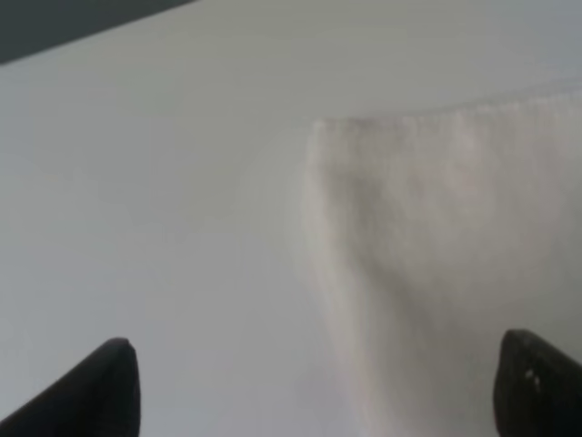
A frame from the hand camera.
> Let me know the depth of pixel column 454, row 178. Answer in centimetres. Round it. Leave out the unit.
23
> Does pixel column 109, row 381 appear deeper in the image than the desk at pixel column 154, row 183?
no
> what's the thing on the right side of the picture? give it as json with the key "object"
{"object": "a light-coloured piece of cloth, like a towel"}
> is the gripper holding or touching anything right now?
doesn't look like it's holding anything
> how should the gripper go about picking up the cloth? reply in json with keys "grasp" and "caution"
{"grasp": "pinch a corner or edge of the fabric and lift slowly", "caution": "avoid pressing hard into the surface underneath"}
> Distance, pixel column 454, row 178 to the desk at pixel column 154, row 183 (centimetres)? Round it. Leave out the unit.
13
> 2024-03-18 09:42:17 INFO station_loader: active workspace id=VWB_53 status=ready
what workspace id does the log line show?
the workspace id in the log is VWB_53.
